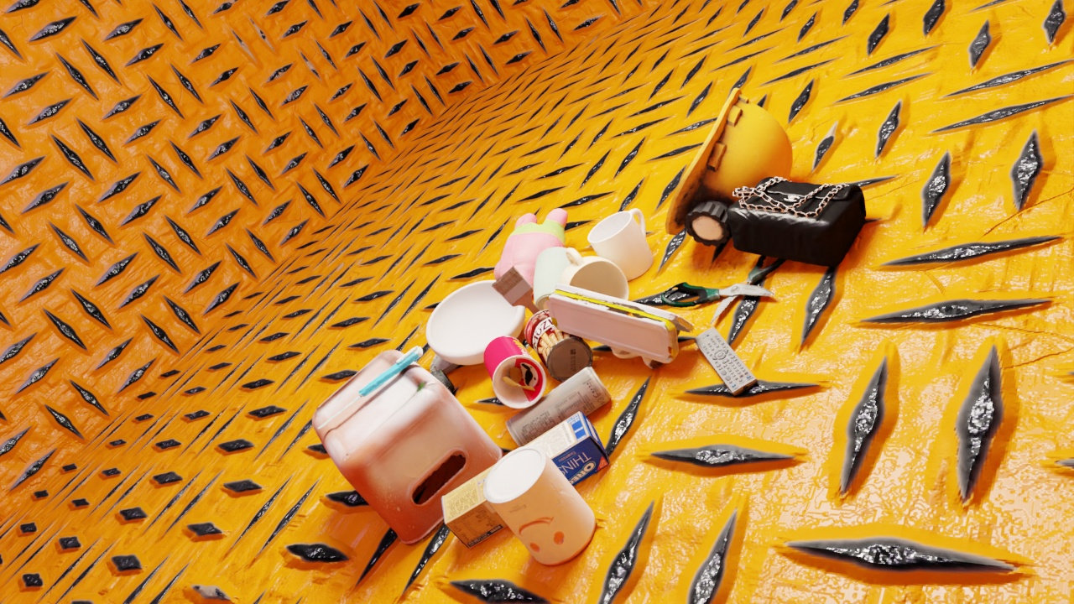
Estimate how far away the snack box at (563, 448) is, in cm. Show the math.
Opposite edges: (447, 527), (598, 433)
True span ≈ 21.5 cm
Span in the image = √((598 - 447)² + (527 - 433)²) = 178 px
Focal length ≈ 770 px
Distance = focal length × true span / span in the image = 770 × 21.5 / 178 = 93.0 cm
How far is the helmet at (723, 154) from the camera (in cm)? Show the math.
Opposite edges: (745, 98), (668, 233)
True span ≈ 23.2 cm
Span in the image = √((745 - 668)² + (233 - 98)²) = 155 px
Distance = focal length × true span / span in the image = 770 × 23.2 / 155 = 115.3 cm
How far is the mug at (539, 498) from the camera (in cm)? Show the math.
Opposite edges: (500, 459), (578, 553)
True span ≈ 13.3 cm
Span in the image = √((578 - 500)² + (553 - 459)²) = 122 px
Distance = focal length × true span / span in the image = 770 × 13.3 / 122 = 83.9 cm
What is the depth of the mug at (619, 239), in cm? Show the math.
Opposite edges: (609, 215), (639, 276)
True span ≈ 11.1 cm
Span in the image = √((639 - 609)² + (276 - 215)²) = 68 px
Distance = focal length × true span / span in the image = 770 × 11.1 / 68 = 125.7 cm
